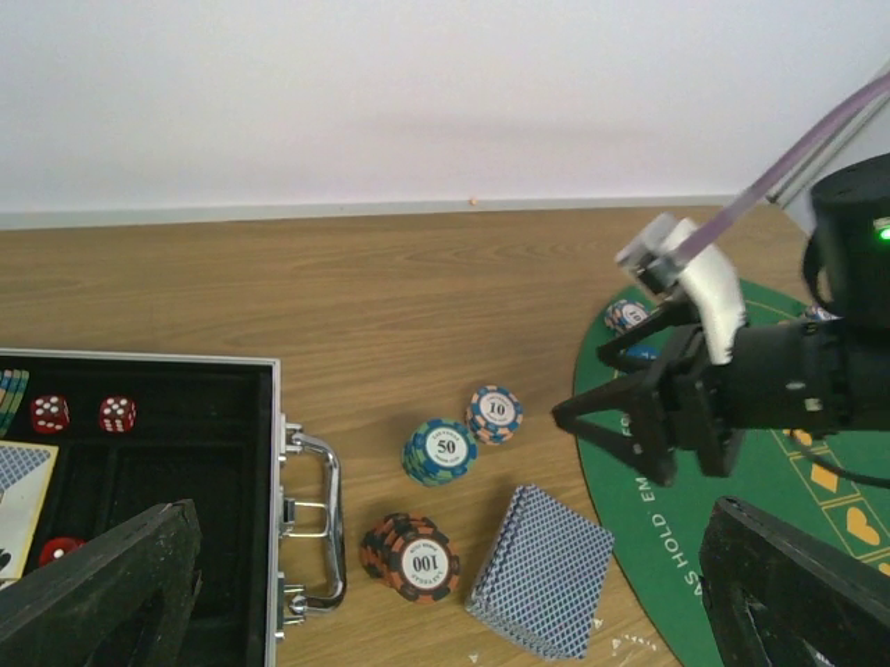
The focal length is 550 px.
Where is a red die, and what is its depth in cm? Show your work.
Position in the image: (50, 417)
Opposite edges: (50, 395), (50, 432)
Apparent size = 432 - 395 = 37 px
Actual size: about 2.1 cm
Distance = focal length * actual size / apparent size = 550 * 2.1 / 37 = 31.2 cm
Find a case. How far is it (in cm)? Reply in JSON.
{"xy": [212, 441], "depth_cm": 32.9}
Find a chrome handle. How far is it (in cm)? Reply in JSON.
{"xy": [298, 605], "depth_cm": 27.8}
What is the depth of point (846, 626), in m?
0.062
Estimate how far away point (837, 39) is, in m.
0.611
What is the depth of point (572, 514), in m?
0.357
